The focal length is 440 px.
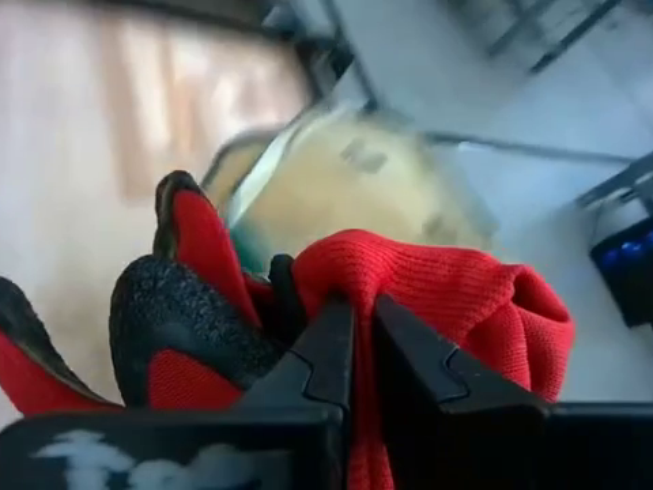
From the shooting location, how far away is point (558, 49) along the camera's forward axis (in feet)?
9.864

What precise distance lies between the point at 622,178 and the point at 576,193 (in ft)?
0.843

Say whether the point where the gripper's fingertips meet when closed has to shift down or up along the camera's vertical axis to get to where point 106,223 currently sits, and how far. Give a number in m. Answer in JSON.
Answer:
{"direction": "up", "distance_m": 0.033}

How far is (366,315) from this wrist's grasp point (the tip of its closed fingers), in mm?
12

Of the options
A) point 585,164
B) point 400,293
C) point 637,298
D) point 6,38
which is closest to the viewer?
point 400,293

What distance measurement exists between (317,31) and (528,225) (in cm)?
203.9

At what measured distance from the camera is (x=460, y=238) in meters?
0.290

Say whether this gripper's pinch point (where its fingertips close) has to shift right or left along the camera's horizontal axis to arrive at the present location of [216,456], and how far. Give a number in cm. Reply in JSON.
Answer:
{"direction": "left", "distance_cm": 2.0}

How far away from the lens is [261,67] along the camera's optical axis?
18.45 inches

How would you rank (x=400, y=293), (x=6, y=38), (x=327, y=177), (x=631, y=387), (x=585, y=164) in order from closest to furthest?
(x=400, y=293) < (x=327, y=177) < (x=6, y=38) < (x=631, y=387) < (x=585, y=164)

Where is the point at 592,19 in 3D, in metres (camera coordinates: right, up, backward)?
(1.742, 1.475, -2.865)

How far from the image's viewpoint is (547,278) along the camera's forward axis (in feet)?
6.959

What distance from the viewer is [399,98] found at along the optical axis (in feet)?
7.125

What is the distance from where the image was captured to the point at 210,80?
1.388 ft

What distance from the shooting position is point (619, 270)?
93.17 inches

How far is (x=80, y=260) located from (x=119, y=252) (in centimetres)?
2.4

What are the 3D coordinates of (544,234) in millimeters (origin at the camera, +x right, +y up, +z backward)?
(1126, 53, -2279)

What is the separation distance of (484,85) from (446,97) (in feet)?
1.559

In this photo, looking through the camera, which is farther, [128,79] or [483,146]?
[483,146]

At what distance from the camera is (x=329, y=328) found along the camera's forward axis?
0.277 feet

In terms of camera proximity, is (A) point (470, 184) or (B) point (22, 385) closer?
(B) point (22, 385)

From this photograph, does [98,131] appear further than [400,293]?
Yes

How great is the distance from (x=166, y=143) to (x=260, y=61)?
0.544 ft

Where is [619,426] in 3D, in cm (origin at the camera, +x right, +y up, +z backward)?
(2.4, -1.5, -3.6)

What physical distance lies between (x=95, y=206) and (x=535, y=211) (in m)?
2.393

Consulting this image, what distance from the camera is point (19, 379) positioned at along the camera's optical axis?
127 mm

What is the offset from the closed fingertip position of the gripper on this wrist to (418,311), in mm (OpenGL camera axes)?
(12, 2, 0)
